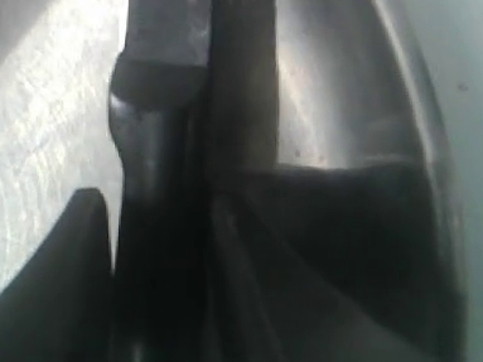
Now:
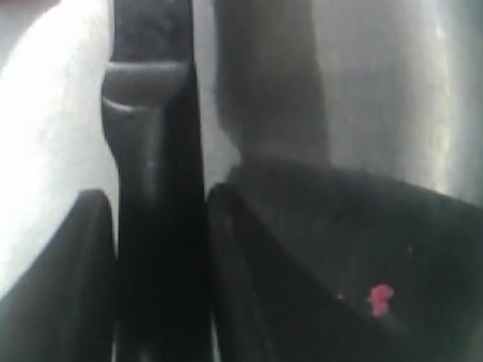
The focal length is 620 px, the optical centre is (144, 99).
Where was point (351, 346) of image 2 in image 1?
on the gripper
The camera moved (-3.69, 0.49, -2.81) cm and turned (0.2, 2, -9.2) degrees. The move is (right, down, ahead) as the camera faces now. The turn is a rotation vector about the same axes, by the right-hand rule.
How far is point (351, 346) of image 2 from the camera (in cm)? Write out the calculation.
In image 1: it moves with the camera, so can't triangulate
Depth by eye ≈ 6.9 cm
